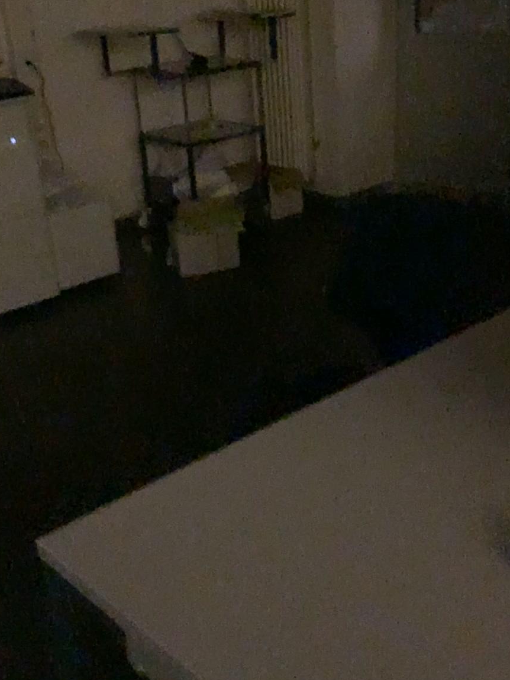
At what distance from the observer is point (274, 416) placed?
247 centimetres

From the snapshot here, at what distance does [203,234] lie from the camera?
462 centimetres

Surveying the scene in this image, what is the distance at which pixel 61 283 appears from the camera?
4.44m

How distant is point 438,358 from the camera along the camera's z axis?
70.6 inches

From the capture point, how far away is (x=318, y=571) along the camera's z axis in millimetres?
1228

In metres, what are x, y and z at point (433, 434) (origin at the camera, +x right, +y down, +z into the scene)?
(0.29, 0.15, 1.53)

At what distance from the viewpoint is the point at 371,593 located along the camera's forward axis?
1182 mm

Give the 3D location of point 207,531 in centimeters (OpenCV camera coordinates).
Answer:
(-7, 26, 132)

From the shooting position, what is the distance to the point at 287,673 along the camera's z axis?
107cm

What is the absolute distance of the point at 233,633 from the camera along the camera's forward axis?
1.13 m

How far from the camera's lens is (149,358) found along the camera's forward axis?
3641 millimetres
